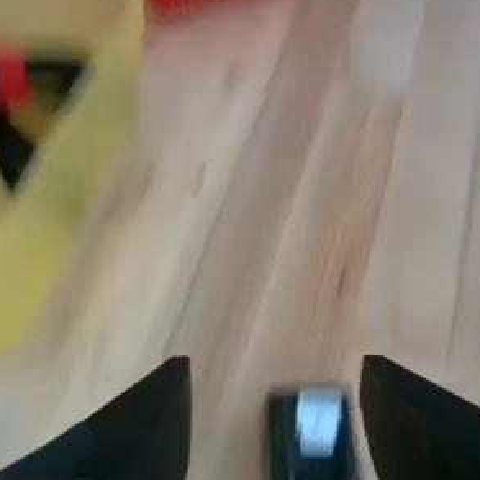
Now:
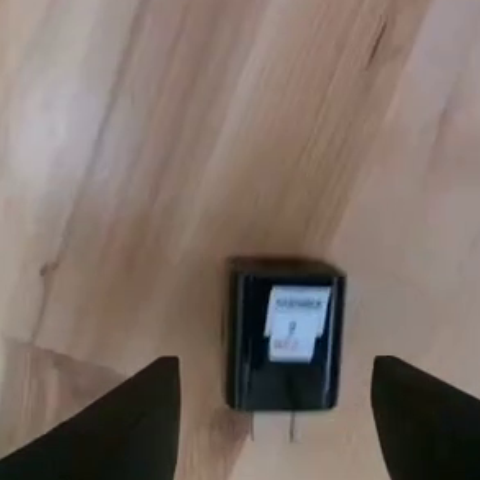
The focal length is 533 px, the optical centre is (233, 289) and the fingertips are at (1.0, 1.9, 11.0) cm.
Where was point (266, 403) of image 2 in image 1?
out of view
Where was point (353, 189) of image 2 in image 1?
[344, 366]
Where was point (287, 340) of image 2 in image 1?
[312, 439]
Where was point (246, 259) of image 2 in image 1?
[279, 389]
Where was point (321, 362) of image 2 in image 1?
[341, 456]
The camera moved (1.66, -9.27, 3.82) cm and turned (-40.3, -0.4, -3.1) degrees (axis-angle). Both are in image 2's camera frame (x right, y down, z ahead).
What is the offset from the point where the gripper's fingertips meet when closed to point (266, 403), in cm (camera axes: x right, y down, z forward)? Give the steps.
Match in image 1: out of view, so can't triangulate
Depth ~ 14.3 cm
Right of the camera = (x - centre x) * depth / focal length = (266 - 233) * 14.3 / 533 = 0.9 cm
Down from the camera = (y - centre y) * depth / focal length = (403 - 289) * 14.3 / 533 = 3.1 cm
Offset = (right, down, depth) - fingertips = (0.9, 3.1, 14.3) - (1.0, 1.9, 11.0) = (-0.1, 1.2, 3.3) cm
Would closing now pinch that exact spot? no
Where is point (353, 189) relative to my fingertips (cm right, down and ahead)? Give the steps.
Match in image 1: (344, 366)
Lens distortion: small
Without the rotation = (344, 366) rotated by (40.3, 0.4, 3.1) degrees = (373, -37)
Shift in y = -37 - 189 = -226 px
Pixels from centre = -37 - 289 = -326 px
Depth = (focal length * move down - pixels from centre * move ahead) / shift = (533 * (-9.27) - (-326) * 3.82) / (-226) = (-4940.91 - (-1245.32)) / (-226) = -3695.59 / (-226) = 16.4 cm
Right of the camera = (x - centre x) * depth / focal length = (353 - 233) * 16.4 / 533 = 3.7 cm
Down from the camera = (y - centre y) * depth / focal length = (189 - 289) * 16.4 / 533 = -3.1 cm
Offset = (right, down, depth) - fingertips = (3.7, -3.1, 16.4) - (1.0, 1.9, 11.0) = (2.7, -5.0, 5.4) cm
Would closing now pinch that exact spot? no
